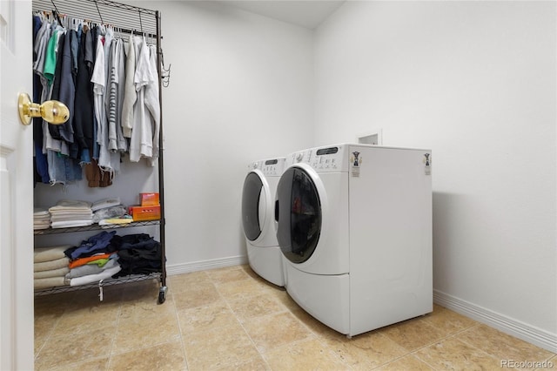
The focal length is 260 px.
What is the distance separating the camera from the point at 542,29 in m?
1.23

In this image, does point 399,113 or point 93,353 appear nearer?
point 93,353

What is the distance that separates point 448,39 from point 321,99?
1338 mm

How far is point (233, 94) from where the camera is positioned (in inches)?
99.5

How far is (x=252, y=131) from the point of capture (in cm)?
261

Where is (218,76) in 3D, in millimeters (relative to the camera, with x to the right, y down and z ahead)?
(-561, -1027, 2459)

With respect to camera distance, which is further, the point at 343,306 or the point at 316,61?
the point at 316,61

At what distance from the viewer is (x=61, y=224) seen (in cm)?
160

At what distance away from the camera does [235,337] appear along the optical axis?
1.35 m

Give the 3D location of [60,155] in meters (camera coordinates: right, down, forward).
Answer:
(-1.37, -0.19, 1.64)

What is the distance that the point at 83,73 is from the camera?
1626mm

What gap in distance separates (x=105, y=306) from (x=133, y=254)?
1.16 ft

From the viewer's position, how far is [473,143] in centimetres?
150

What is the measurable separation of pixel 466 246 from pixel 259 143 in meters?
1.88

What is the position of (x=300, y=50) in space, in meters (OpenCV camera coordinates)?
(0.24, -1.47, 2.86)

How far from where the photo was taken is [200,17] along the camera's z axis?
237 centimetres

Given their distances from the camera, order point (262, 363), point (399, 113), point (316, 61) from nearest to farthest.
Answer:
point (262, 363), point (399, 113), point (316, 61)

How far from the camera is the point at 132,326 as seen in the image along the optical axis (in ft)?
4.83

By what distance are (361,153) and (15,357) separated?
1.32 metres

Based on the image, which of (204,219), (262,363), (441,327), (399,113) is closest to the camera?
(262,363)

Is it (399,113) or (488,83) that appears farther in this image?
(399,113)

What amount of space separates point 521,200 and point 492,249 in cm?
30

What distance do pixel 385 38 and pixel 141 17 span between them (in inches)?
76.6
